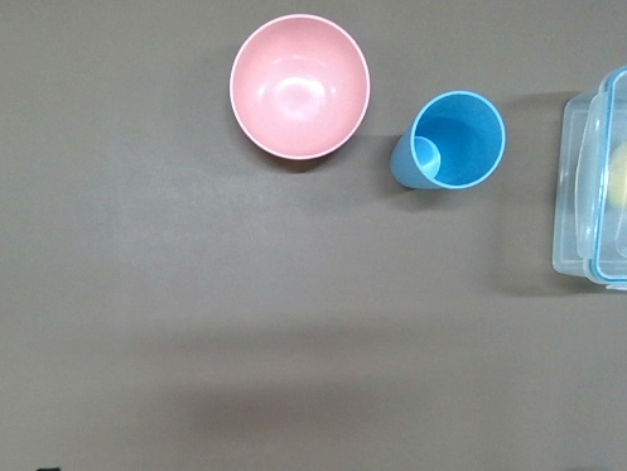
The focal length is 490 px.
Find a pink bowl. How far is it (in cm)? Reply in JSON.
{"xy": [299, 87], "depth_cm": 50.5}
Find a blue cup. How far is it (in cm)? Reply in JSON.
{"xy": [454, 144], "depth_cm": 48.6}
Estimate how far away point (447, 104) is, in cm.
43.3
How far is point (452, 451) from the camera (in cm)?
56.3
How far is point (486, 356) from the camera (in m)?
0.551
